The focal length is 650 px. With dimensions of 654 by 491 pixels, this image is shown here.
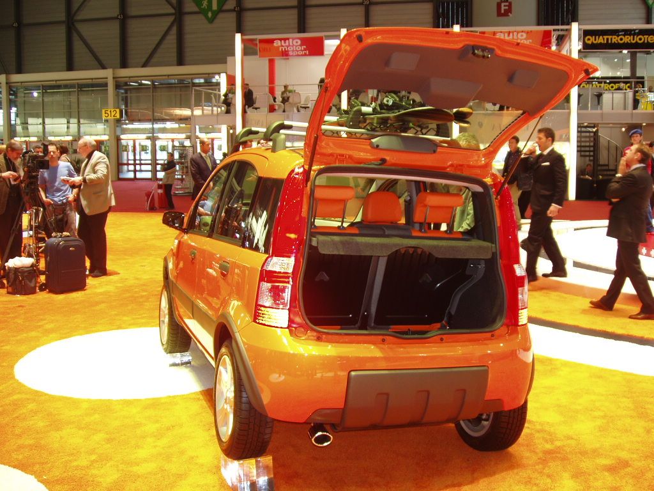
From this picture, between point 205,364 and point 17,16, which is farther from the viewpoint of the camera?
point 17,16

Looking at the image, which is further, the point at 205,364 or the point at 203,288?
the point at 205,364

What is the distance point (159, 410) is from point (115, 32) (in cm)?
3265

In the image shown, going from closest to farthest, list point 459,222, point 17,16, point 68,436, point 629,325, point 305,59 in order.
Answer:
point 68,436
point 459,222
point 629,325
point 305,59
point 17,16

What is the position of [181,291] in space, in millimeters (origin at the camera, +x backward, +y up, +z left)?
(-3988, -280, 891)

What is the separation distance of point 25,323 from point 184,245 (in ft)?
8.42

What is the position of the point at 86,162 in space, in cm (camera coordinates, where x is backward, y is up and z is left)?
(-774, 99, 286)

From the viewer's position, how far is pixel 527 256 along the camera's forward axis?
7.79 m

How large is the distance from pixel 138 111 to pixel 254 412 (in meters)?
33.3

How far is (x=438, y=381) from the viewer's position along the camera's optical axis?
2.66m

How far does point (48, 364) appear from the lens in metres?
4.57

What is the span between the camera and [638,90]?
865 inches

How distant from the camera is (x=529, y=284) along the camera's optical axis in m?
7.67

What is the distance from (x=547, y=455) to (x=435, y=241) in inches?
47.4

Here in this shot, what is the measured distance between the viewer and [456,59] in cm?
270

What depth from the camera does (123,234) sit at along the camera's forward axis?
12258 mm

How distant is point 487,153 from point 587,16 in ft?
95.0

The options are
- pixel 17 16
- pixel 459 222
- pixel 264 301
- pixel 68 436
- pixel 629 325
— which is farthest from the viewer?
pixel 17 16

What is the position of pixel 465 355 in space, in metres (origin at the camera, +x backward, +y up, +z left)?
(-2.74, -0.46, -0.58)

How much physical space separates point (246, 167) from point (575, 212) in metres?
15.9

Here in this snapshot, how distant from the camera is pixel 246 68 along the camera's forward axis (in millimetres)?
21672

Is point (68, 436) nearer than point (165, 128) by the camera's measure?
Yes

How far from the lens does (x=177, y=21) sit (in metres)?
31.6
